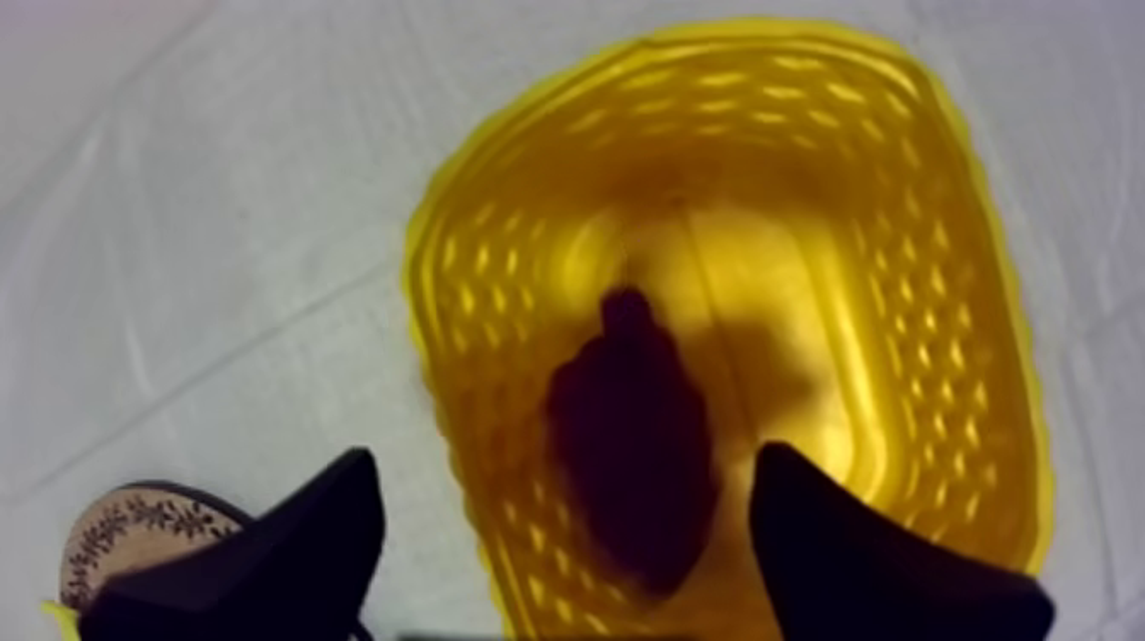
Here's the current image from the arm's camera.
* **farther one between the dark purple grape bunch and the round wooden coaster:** The round wooden coaster.
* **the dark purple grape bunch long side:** 11 cm.
